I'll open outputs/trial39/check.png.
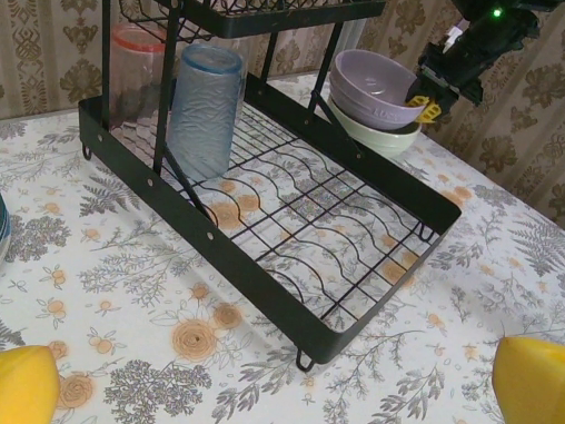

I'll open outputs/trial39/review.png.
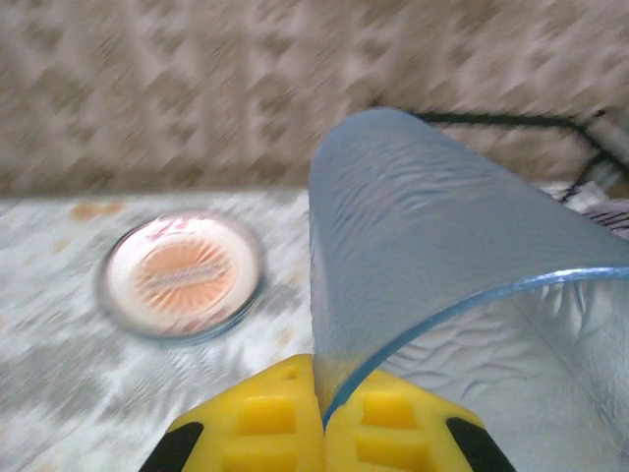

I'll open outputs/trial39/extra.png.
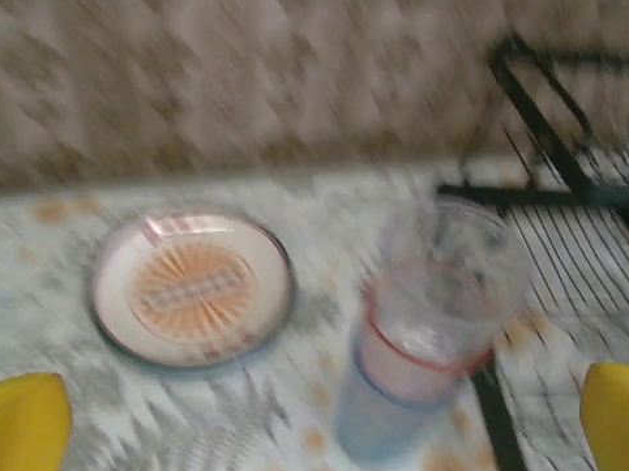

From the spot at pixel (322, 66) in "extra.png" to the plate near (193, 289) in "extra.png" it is 12 in.
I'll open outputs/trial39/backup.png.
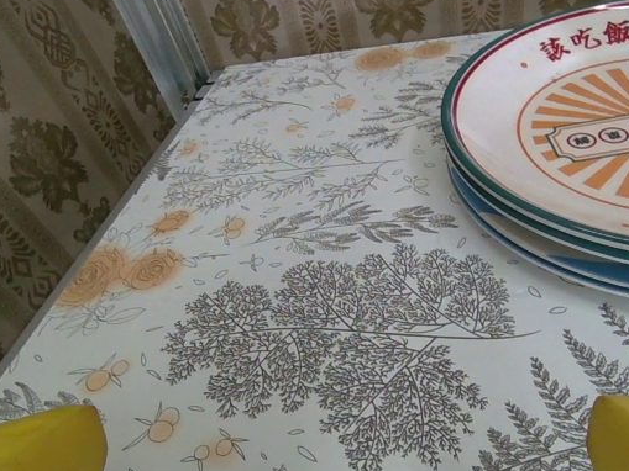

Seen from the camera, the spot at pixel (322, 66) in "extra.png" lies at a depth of 24 in.
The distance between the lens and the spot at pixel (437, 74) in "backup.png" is 14 in.
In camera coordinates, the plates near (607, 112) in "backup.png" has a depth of 9 in.
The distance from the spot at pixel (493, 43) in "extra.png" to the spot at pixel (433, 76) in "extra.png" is 3 in.
